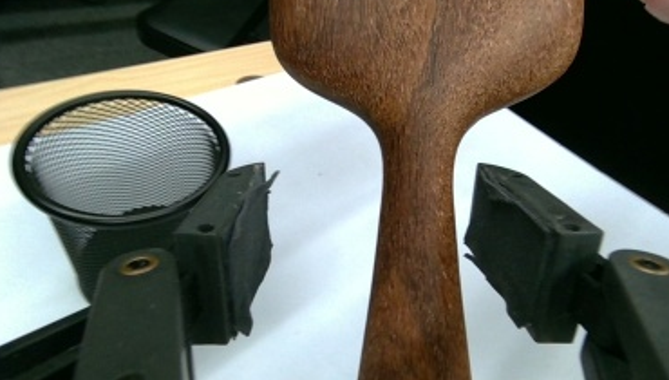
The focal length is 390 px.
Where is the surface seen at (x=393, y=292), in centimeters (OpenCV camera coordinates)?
(1.3, 2.3, 8.8)

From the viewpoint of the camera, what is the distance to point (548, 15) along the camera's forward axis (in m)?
0.098

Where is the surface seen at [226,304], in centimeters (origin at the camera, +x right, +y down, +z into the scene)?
(-2.1, 2.2, 7.6)

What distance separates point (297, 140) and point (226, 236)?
11.60 inches

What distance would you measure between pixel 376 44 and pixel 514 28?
1.37 inches

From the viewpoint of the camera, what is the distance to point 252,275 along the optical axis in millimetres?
89

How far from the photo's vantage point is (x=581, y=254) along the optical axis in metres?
0.073

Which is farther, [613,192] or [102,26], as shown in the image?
[102,26]

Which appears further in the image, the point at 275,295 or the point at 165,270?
the point at 275,295

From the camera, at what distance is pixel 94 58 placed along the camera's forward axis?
1.426 metres

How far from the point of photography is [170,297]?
0.209 ft

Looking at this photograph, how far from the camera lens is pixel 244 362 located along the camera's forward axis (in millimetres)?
223

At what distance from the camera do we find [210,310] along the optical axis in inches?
2.98

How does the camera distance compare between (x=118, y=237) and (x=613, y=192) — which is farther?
(x=613, y=192)

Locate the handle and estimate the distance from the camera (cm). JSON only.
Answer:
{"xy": [420, 248], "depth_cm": 8.9}

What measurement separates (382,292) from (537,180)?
1.240 feet

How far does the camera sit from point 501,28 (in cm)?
9.7

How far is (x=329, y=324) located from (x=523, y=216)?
19.1cm
